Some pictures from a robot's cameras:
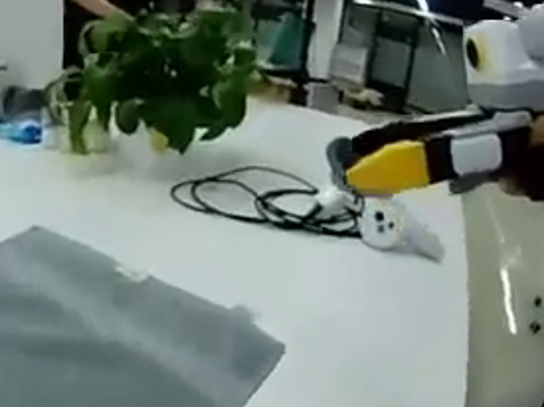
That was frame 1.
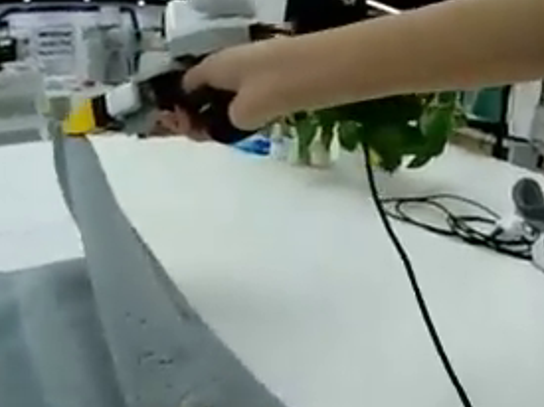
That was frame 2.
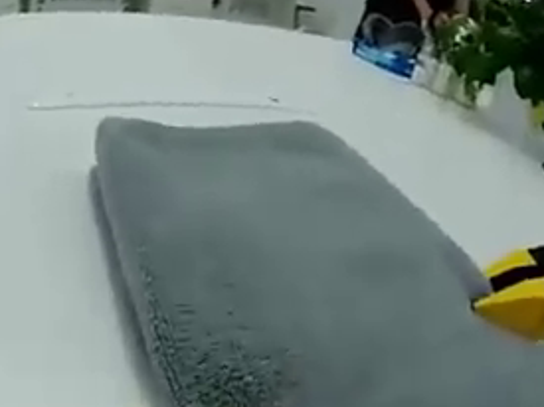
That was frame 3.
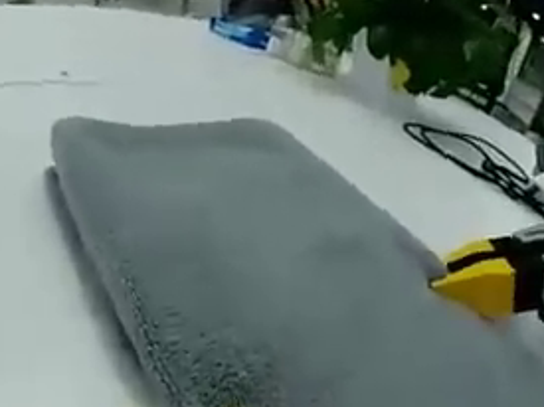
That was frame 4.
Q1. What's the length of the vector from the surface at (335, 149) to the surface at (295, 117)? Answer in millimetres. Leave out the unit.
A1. 77

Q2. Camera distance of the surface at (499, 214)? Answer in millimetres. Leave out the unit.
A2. 441

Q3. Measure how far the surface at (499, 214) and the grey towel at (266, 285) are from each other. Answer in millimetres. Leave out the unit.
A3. 387

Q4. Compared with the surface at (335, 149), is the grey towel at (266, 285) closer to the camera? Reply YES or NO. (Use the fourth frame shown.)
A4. YES.

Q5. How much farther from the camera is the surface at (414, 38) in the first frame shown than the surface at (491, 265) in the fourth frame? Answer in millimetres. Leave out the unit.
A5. 5231

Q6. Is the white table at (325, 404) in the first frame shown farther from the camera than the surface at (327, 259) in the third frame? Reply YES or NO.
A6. YES.

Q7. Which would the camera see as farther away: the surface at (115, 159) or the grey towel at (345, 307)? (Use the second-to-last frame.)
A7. surface at (115, 159)

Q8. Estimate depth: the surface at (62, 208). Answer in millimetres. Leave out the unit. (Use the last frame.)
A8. 196

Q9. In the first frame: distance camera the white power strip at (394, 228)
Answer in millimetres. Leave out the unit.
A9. 593

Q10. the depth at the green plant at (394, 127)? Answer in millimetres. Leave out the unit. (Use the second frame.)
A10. 744

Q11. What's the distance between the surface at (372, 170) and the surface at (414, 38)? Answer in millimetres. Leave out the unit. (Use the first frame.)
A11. 6043

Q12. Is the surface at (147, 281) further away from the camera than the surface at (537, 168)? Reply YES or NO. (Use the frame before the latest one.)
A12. NO.

